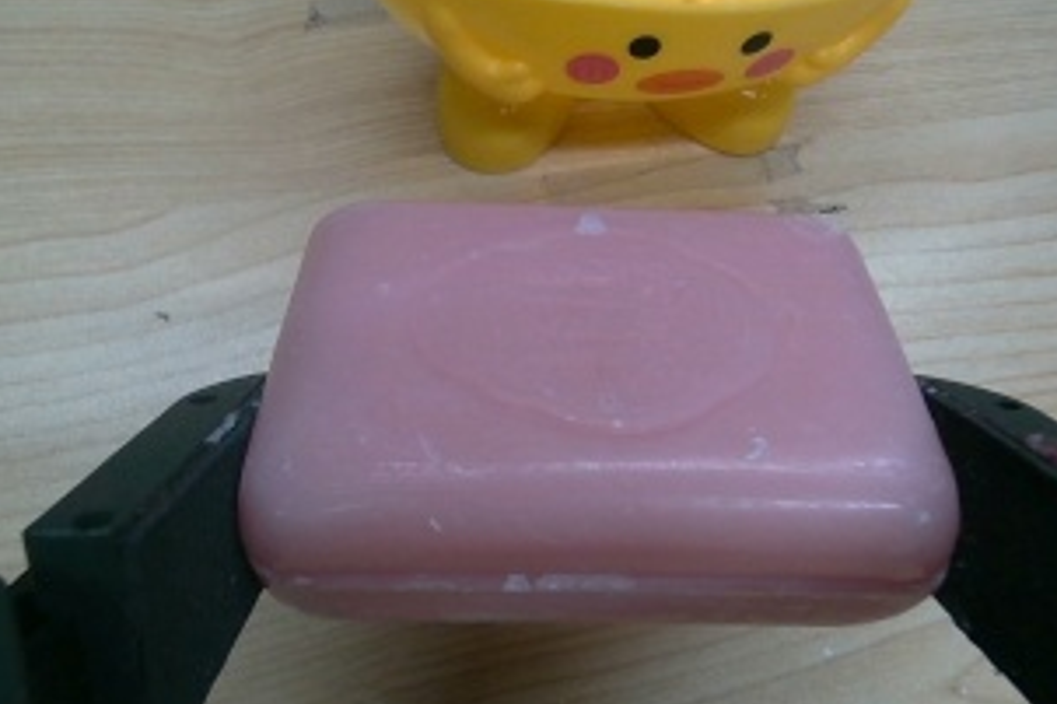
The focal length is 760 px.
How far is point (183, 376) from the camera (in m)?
0.15
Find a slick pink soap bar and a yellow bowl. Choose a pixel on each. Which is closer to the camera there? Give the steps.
Slick pink soap bar: at (593, 425), depth ≈ 7.6 cm
Yellow bowl: at (680, 29), depth ≈ 13.0 cm
Depths: 7.6 < 13.0
Closer to the camera: slick pink soap bar
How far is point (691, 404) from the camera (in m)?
0.08
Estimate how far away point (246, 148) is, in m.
0.17
